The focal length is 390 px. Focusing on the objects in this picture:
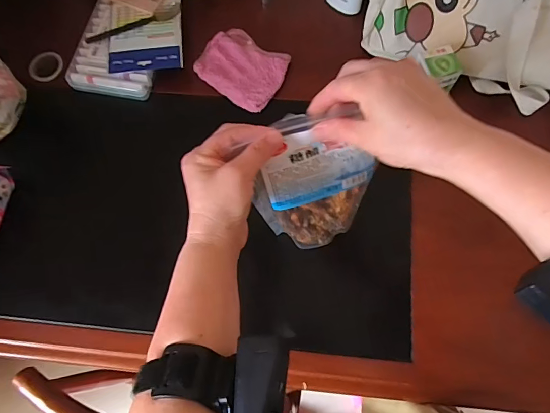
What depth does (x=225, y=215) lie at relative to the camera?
12.75 inches

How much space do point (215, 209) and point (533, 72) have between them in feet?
1.719

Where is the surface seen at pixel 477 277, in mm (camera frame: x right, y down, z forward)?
(268, 94, 515)

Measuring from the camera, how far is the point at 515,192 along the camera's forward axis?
256 millimetres

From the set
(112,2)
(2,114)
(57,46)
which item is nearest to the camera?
(2,114)

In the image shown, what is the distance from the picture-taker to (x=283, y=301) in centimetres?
72.9

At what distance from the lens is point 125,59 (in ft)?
1.989

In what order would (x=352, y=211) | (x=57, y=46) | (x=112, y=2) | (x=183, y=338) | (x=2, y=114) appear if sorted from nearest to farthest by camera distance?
(x=183, y=338) → (x=352, y=211) → (x=2, y=114) → (x=112, y=2) → (x=57, y=46)

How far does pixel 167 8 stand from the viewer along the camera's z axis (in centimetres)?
61.7

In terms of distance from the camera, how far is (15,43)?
0.703 m

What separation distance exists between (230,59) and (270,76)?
7.2 cm

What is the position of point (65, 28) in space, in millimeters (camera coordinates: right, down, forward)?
(-380, -323, 705)

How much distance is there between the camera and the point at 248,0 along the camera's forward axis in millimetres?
665

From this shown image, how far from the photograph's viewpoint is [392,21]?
565 millimetres

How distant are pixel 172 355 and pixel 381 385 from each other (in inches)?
13.20

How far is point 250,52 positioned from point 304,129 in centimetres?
32.6

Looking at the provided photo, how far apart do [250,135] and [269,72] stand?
0.977ft

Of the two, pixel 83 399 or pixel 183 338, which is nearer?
pixel 183 338

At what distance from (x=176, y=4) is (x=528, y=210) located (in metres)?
0.580

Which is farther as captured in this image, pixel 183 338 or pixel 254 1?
pixel 254 1

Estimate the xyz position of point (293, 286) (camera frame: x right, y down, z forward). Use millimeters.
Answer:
(34, 151, 727)

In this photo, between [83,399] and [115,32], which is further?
[115,32]

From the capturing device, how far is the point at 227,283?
1.041 ft
